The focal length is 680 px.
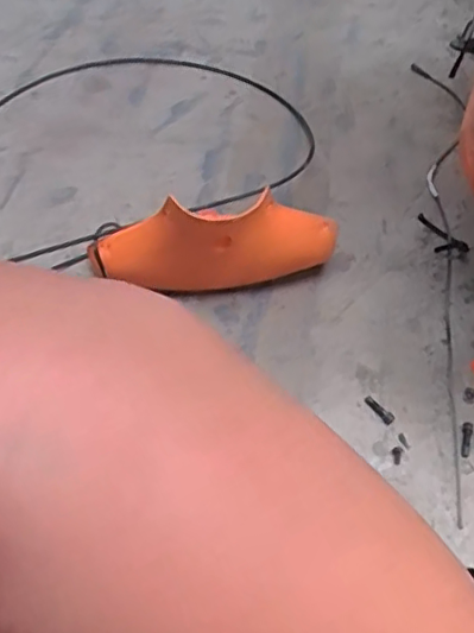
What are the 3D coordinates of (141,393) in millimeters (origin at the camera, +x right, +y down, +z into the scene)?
(-21, 17, 151)

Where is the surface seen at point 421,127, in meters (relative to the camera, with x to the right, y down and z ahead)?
(0.295, -0.303, 1.056)

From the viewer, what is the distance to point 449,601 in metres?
0.166

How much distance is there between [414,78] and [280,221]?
53.6 centimetres

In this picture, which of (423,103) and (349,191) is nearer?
(349,191)

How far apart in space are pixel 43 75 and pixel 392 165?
57.5 cm

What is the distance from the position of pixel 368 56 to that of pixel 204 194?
0.444 meters

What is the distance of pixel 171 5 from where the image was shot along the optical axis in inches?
48.83

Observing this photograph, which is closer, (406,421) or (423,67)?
(406,421)

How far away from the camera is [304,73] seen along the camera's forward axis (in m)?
1.104

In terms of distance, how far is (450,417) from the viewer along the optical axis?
2.464 ft

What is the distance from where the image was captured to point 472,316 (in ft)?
2.725

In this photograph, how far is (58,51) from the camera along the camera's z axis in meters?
1.110

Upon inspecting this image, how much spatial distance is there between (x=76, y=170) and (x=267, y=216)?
0.354 metres

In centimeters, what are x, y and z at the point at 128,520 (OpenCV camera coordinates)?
(-2.1, 4.0, 13.8)

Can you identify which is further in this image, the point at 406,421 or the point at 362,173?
the point at 362,173

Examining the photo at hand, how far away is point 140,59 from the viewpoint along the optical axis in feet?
3.594

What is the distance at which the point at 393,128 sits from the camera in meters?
1.051

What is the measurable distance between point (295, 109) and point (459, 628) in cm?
97.0

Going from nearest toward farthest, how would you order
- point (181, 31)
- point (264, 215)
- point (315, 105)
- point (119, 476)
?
point (119, 476) → point (264, 215) → point (315, 105) → point (181, 31)

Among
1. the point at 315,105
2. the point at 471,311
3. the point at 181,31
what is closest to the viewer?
the point at 471,311

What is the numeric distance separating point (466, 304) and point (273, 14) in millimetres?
699

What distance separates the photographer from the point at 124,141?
973 millimetres
